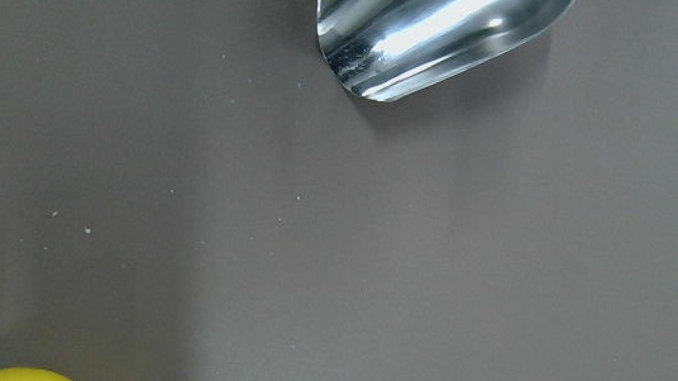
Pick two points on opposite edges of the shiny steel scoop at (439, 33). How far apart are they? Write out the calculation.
Physical size ≈ 11.9 cm
Edges: (316, 33), (540, 33)
Apparent size = 540 - 316 = 224 px
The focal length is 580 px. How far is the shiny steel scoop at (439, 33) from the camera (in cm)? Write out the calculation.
Depth = focal length × physical size / apparent size = 580 × 11.9 / 224 = 30.8 cm
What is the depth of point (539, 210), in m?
0.351
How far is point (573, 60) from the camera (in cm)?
34.4
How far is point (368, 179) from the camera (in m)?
0.340
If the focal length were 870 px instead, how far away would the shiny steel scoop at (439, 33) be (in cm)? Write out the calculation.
Depth = focal length × physical size / apparent size = 870 × 11.9 / 224 = 46.2 cm
